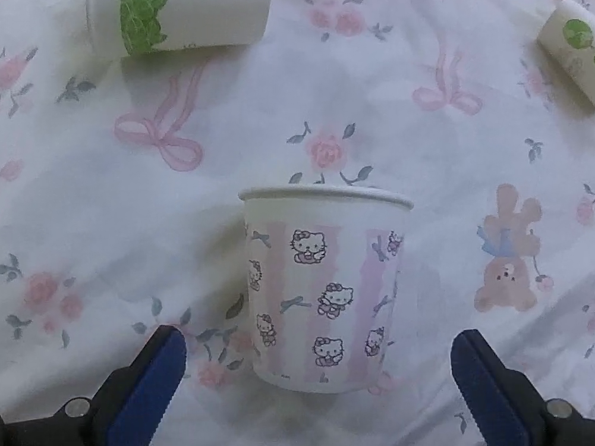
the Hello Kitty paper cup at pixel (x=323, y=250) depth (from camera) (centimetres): 11.5
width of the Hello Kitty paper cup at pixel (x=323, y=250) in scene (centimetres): 5.3
